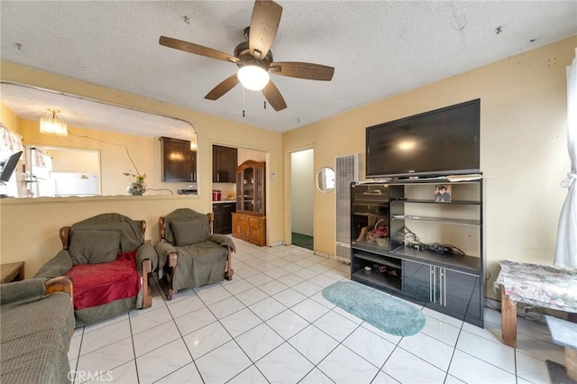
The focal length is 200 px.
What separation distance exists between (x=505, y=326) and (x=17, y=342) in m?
3.18

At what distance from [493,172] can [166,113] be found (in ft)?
14.2

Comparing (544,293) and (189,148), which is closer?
(544,293)

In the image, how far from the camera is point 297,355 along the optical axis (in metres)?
1.58

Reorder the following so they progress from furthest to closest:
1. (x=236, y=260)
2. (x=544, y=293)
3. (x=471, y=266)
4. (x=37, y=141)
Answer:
(x=236, y=260) → (x=37, y=141) → (x=471, y=266) → (x=544, y=293)

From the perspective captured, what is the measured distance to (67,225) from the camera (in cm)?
241

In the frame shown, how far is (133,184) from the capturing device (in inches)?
115

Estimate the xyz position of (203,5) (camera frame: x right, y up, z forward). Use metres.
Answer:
(-0.62, 1.36, 1.46)

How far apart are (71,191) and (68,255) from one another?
856 millimetres

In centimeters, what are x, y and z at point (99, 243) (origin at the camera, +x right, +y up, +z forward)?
(-220, -60, 232)

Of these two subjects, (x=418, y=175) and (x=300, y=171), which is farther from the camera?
(x=300, y=171)

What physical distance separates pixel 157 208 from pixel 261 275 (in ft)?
6.17

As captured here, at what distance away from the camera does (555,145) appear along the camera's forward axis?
72.5 inches

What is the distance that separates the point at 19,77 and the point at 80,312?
8.29 feet

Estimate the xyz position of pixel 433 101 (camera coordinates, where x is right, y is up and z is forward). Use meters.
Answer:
(1.83, 1.15, 2.53)

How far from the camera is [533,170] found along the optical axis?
1938mm

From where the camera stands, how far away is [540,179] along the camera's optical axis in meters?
1.91

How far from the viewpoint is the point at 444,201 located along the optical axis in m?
2.17

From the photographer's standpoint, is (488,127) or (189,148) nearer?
(488,127)

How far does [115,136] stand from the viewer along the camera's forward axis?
2.85m

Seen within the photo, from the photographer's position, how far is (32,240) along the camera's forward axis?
7.34ft

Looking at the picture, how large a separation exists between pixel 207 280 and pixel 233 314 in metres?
0.73

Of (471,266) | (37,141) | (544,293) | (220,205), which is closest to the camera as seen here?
(544,293)
